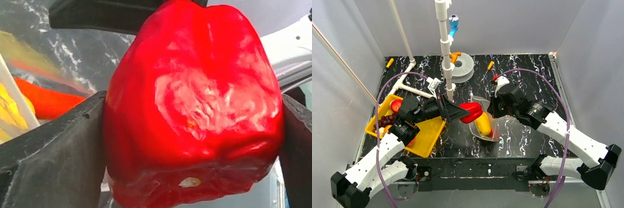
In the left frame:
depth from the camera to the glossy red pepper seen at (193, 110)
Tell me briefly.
I'd estimate 10.9 cm.

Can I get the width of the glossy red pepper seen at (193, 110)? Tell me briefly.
Probably around 6.3 cm.

